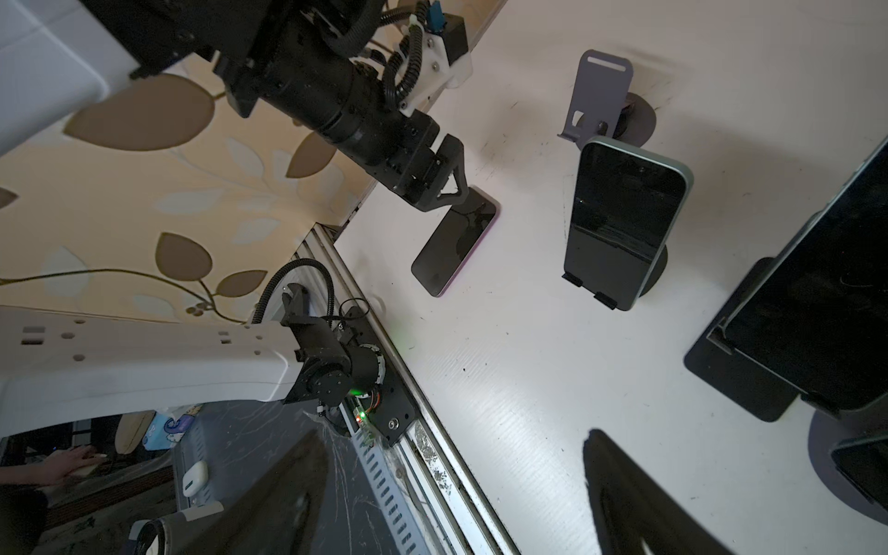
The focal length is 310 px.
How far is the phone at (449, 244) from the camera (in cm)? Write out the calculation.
Actual size ≈ 14.6 cm
Opposite edges: (422, 284), (484, 196)
Size in the image = √((484 - 422)² + (284 - 196)²) = 108 px
Distance from the camera = focal length · actual size / size in the image = 310 · 14.6 / 108 = 41.9 cm
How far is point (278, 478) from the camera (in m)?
0.07
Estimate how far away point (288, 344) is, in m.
0.33
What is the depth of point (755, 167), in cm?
29.5
